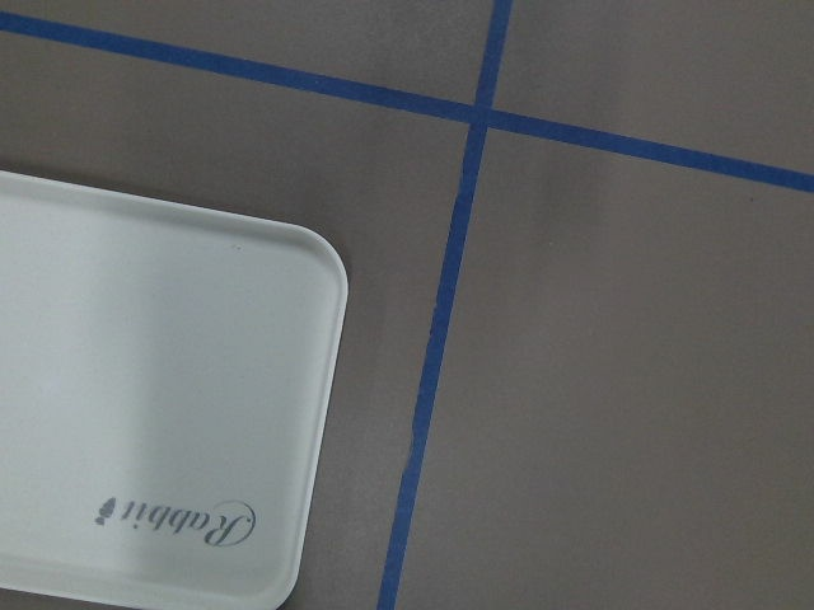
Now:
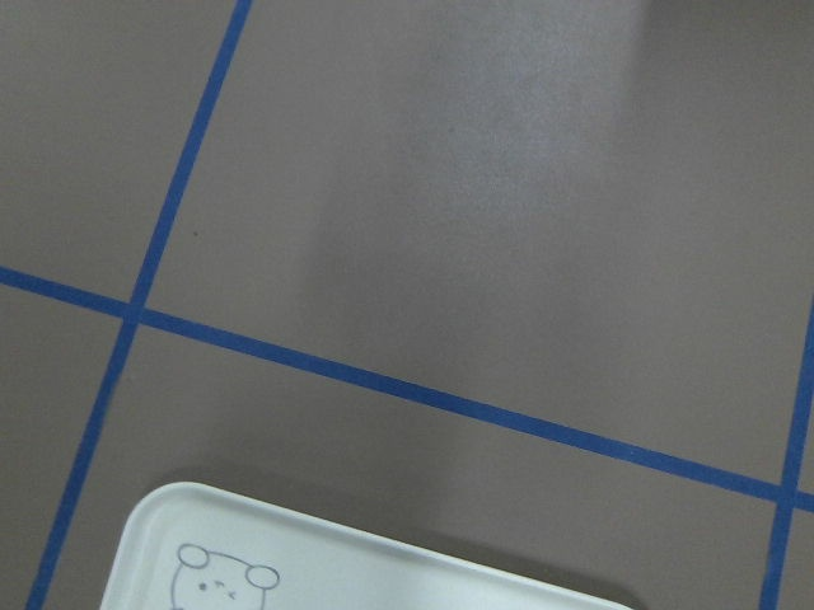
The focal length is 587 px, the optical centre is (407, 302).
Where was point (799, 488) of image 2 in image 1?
[494, 107]
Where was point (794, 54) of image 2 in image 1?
out of view
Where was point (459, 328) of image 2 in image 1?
out of view
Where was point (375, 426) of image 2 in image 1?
[40, 75]
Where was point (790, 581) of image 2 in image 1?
[483, 199]
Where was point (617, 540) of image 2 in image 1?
[306, 172]
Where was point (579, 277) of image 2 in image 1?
out of view
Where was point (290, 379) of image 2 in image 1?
out of view
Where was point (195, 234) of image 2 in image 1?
out of view
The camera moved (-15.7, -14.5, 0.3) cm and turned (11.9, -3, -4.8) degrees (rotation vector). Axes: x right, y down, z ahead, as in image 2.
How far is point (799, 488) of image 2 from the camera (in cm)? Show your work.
Same point in image 1: (494, 107)
Lens distortion: small
Corrected for the turn = (494, 107) rotated by (-11.9, 3, 4.8) degrees = (532, 243)
Disparity in x = 532 − 799 = -267 px
Pixels from centre = 532 − 407 = 125 px
Depth = (focal length × move right − pixels from centre × move ahead) / disparity = (587 × (-15.7) − 125 × 0.3) / (-267) = (-9215.9 − 37.5) / (-267) = -9253.4 / (-267) = 34.7 cm
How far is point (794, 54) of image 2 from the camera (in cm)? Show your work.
Same point in image 1: out of view, so can't triangulate
Depth ≈ 38.5 cm
